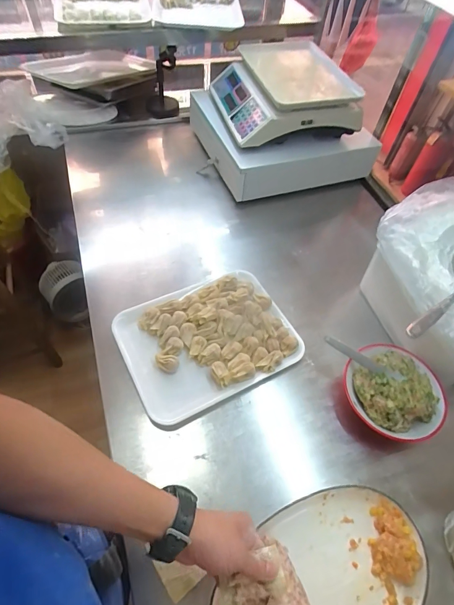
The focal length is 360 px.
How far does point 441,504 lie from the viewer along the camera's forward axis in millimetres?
613

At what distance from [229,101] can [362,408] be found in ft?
2.794

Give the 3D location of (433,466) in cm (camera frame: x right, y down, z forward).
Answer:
(36.4, 28.8, 63.4)

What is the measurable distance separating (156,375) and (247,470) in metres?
0.229

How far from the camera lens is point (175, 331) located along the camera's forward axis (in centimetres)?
69.6

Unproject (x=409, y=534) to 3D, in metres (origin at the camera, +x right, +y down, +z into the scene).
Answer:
(0.266, 0.338, 0.525)

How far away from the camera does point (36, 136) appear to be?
3.360 feet

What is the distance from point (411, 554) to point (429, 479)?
0.167 meters

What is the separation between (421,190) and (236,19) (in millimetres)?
925

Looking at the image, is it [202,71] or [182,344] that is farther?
[202,71]

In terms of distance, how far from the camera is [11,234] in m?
1.334

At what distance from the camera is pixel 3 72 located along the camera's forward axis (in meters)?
1.201

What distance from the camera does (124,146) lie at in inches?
46.12

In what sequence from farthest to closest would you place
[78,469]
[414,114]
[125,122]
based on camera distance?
1. [414,114]
2. [125,122]
3. [78,469]

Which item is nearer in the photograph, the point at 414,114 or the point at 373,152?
the point at 373,152

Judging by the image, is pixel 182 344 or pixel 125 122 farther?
pixel 125 122

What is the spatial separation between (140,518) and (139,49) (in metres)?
1.342

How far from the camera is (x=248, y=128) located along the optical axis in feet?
2.976

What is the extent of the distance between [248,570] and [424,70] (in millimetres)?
2305

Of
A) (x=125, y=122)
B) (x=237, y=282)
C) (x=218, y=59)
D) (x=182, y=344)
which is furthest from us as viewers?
(x=218, y=59)

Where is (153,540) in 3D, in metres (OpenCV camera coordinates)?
(-0.077, 0.249, 0.377)

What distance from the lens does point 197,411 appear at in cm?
63.3

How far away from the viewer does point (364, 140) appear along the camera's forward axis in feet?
3.145
